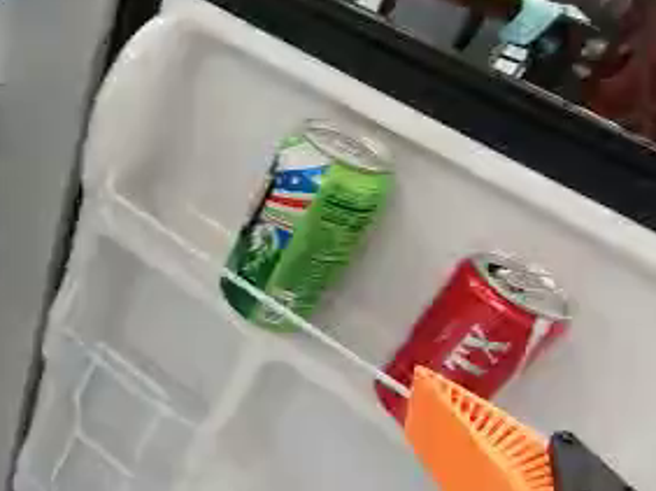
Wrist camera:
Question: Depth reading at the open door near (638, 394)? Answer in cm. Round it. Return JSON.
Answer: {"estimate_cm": 33}

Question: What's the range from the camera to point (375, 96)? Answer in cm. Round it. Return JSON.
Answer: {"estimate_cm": 32}

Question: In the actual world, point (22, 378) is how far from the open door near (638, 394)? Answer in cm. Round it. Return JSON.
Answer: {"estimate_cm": 53}

